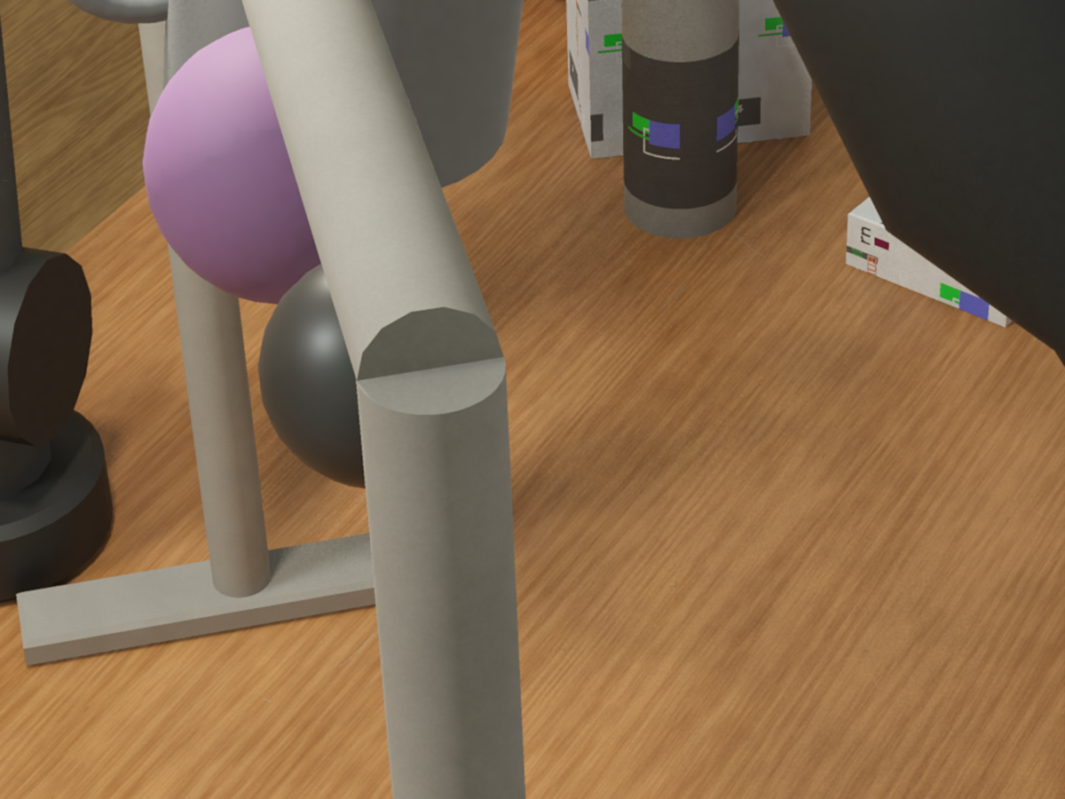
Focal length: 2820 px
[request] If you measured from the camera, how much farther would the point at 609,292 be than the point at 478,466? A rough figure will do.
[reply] 31 inches
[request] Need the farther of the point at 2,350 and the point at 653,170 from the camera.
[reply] The point at 653,170
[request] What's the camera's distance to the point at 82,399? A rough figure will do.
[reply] 44 inches
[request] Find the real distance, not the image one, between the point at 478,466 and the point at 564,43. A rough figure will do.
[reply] 38 inches
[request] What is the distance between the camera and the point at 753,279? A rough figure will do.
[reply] 46 inches
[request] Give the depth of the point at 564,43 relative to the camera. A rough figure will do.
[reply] 52 inches
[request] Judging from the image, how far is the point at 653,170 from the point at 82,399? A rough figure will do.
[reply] 10 inches
